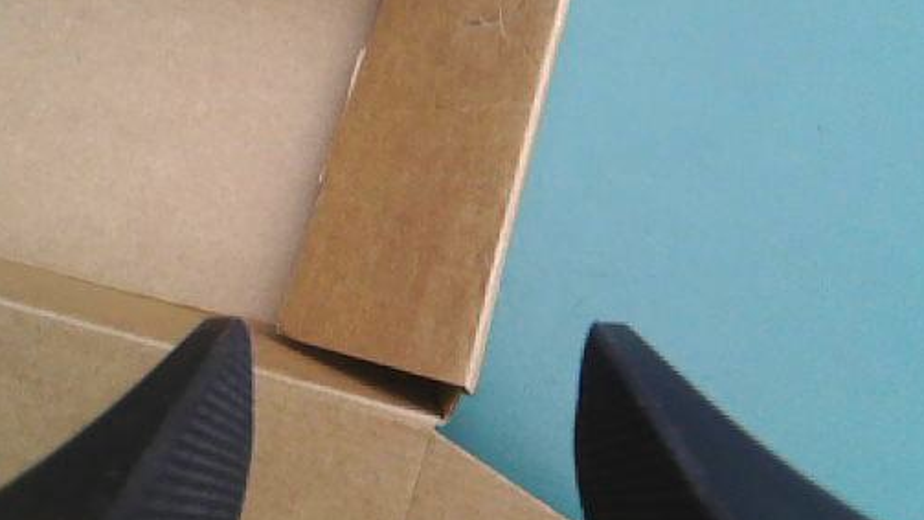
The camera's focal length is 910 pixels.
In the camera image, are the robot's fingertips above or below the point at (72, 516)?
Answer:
Above.
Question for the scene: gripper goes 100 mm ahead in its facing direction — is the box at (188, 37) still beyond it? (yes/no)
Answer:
Yes.
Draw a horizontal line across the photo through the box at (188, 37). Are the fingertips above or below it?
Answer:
Below.
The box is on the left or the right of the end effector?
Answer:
Left.
